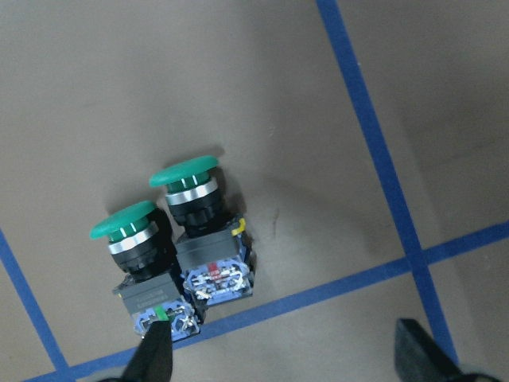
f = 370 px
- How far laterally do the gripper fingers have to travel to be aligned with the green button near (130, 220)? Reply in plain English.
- Lining my fingers up with the green button near (130, 220) takes a sideways move of 7.9 centimeters to the left.
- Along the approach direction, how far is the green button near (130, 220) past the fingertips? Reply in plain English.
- Moving straight along its axis, the tool tip reaches the level of the green button near (130, 220) after 3.7 centimeters.
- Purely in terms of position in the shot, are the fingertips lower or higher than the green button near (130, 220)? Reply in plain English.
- In the shot, the fingertips appear lower than the green button near (130, 220).
